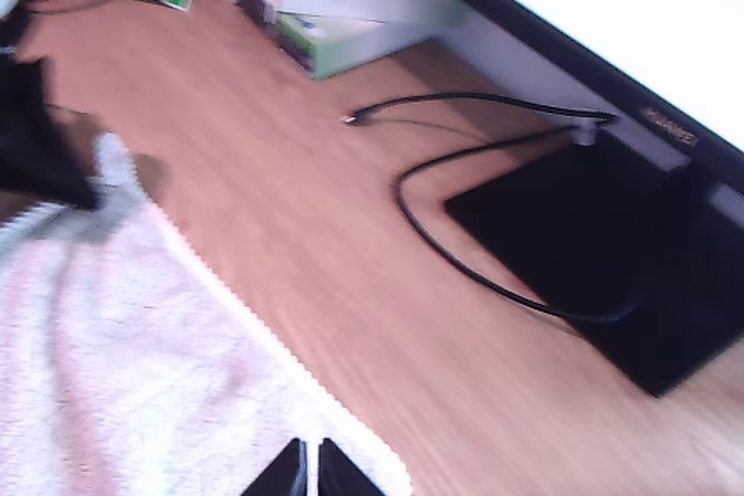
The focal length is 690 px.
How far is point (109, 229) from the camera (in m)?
0.420
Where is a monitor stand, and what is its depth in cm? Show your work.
Position in the image: (593, 226)
Edge pixels: (540, 160), (736, 339)
Span in pixels = √((736 - 540)² + (339 - 160)²) = 265 px
True span ≈ 17.5 cm
Distance = focal length × true span / span in pixels = 690 × 17.5 / 265 = 45.6 cm
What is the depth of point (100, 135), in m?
0.474
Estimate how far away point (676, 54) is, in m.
0.346
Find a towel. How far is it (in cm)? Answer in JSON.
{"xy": [40, 414], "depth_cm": 33.2}
